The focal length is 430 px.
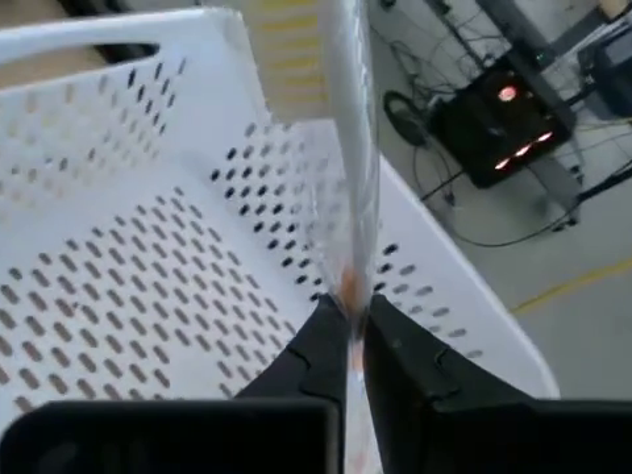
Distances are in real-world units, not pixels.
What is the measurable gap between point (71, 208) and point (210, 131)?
66mm

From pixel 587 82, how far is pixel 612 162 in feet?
3.054

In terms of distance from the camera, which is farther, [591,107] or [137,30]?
[591,107]

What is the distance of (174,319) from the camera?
178 mm

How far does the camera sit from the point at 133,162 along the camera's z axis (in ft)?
0.600

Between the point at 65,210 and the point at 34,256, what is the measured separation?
0.074 ft

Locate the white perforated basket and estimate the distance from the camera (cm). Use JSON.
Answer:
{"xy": [83, 263], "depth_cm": 16.7}

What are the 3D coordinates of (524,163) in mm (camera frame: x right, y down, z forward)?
(996, -349, 2043)

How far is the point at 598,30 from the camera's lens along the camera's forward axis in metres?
1.972

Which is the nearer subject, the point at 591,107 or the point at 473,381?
the point at 473,381

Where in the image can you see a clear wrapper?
(340, 158)

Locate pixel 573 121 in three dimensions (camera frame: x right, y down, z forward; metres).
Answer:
(1.169, -0.523, 1.942)

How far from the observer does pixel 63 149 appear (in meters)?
0.142

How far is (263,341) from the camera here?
7.67 inches

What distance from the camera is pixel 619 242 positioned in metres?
2.895

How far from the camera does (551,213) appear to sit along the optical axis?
8.211ft

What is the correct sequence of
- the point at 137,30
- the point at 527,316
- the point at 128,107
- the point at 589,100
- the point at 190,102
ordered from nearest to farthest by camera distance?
the point at 137,30 → the point at 128,107 → the point at 190,102 → the point at 527,316 → the point at 589,100

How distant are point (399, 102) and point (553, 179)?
107.9cm

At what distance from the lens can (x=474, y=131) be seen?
2.077m

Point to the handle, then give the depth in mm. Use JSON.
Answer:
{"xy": [346, 296], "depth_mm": 99}
